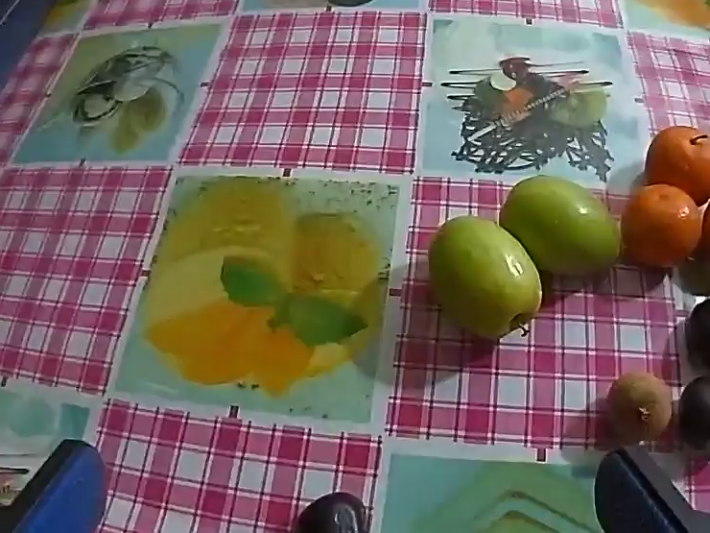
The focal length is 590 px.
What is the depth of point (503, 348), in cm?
23.6
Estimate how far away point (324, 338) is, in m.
0.247
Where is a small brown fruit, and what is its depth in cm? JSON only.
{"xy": [636, 399], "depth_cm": 19.5}
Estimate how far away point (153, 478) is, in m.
0.224
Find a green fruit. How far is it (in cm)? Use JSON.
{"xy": [482, 274], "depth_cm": 21.3}
